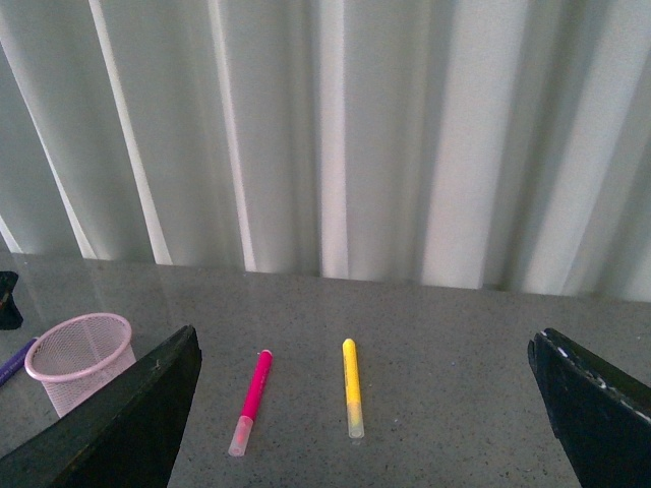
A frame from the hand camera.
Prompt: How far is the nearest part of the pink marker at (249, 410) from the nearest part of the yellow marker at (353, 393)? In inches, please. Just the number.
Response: 3.4

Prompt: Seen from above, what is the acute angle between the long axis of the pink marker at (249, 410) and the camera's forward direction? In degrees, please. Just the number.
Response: 7

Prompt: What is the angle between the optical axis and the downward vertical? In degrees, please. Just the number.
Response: 62

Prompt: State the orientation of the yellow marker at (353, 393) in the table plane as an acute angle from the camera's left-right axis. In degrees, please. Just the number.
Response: 89

